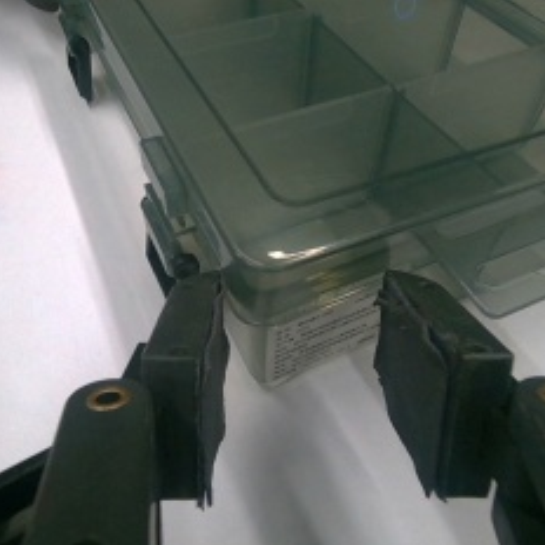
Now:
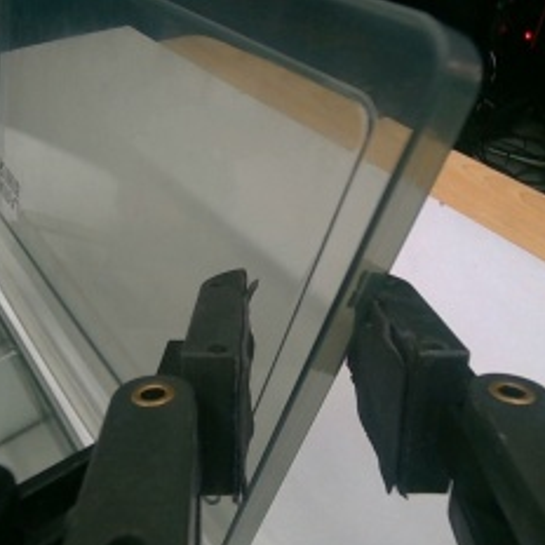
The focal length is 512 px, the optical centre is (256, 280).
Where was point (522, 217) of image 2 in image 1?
out of view
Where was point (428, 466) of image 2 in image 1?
on the gripper
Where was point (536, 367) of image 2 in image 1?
out of view
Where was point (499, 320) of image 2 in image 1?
out of view
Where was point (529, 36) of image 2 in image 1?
out of view
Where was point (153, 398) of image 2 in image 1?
on the gripper
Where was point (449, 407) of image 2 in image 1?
on the gripper
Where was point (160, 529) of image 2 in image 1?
on the gripper
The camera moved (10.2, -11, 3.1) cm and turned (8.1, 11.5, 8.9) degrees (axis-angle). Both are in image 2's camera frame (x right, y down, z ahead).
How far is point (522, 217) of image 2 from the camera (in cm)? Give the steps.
In image 1: out of view, so can't triangulate
Depth ≈ 33.8 cm
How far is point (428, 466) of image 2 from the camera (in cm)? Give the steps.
In image 1: it moves with the camera, so can't triangulate
Depth ≈ 7.9 cm
